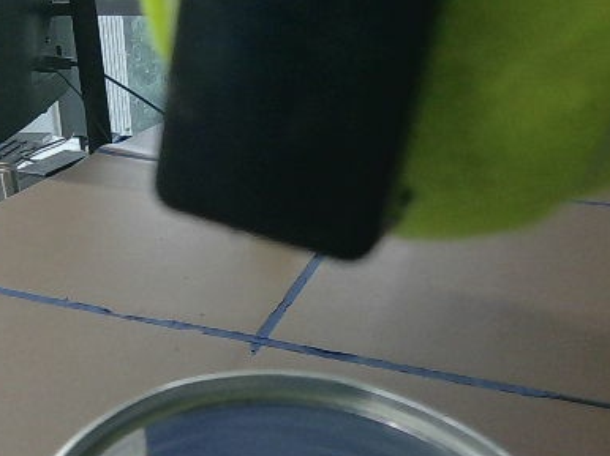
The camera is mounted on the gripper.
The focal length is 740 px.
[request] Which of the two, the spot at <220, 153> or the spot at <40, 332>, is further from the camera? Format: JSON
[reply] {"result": "spot at <40, 332>"}
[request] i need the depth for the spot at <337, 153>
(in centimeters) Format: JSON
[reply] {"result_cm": 7.3}
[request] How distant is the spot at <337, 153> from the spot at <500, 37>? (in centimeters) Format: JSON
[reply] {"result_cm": 2.0}
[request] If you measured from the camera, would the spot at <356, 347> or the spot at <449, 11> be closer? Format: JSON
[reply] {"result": "spot at <449, 11>"}
